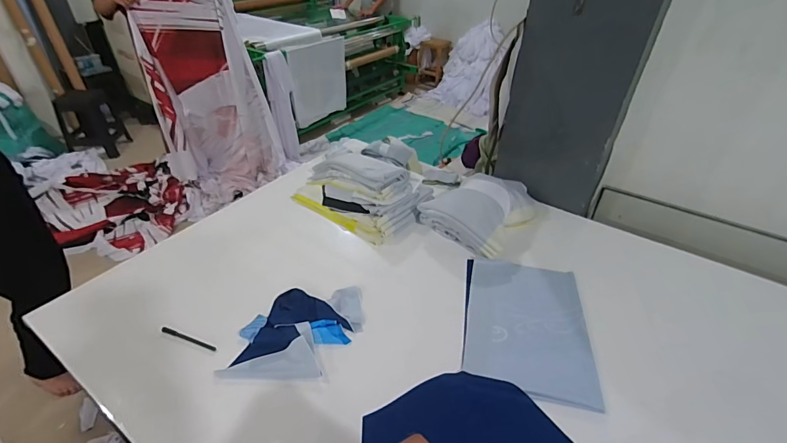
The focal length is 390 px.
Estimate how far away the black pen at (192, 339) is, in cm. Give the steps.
Edge pixels: (161, 328), (216, 349)
Actual size parallel to the image plane ≈ 13.5 cm
Size in the image = √((216 − 161)² + (349 − 328)²) = 59 px
Depth = focal length × actual size ÷ size in the image = 390 × 13.5 ÷ 59 = 89.2 cm
